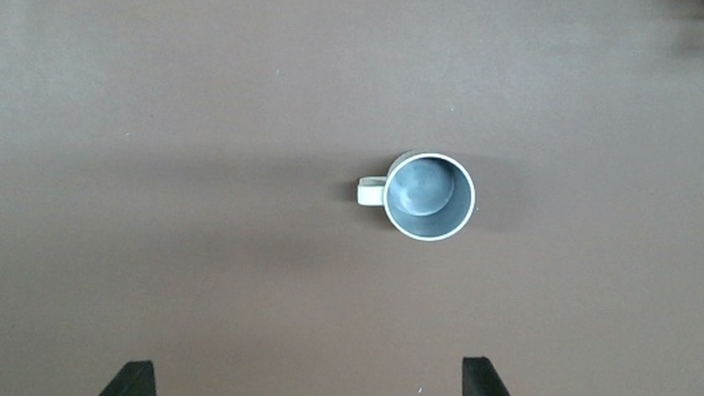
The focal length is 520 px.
Input: I need the approach-axis distance from the fingertips to the cup at (427, 195). Answer in cm. Number only.
Output: 41
Input: Looking at the image, does the cup at (427, 195) sit to the right of the end effector? (Y/N)
Output: Y.
